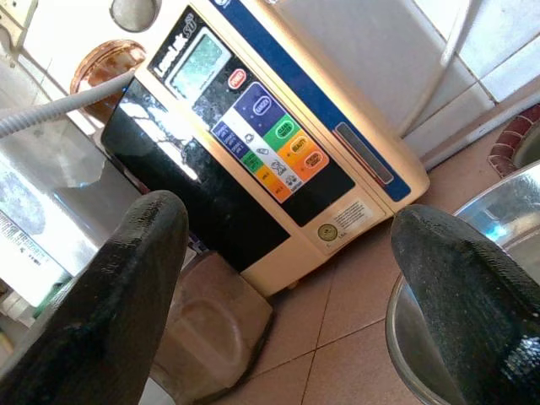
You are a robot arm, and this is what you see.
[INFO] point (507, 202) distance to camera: 208 mm
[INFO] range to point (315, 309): 340 mm
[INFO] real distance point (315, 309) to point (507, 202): 198 mm
